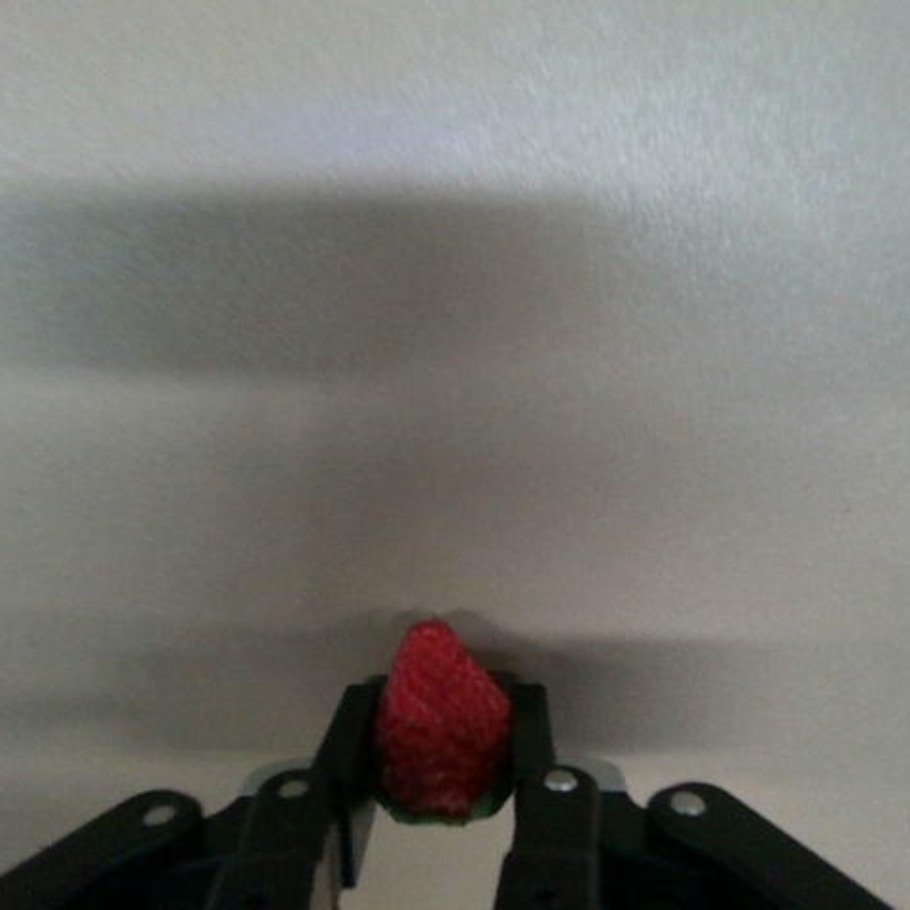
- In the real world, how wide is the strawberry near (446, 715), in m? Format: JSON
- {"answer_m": 0.027}
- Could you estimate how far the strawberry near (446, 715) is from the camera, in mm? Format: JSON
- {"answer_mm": 137}
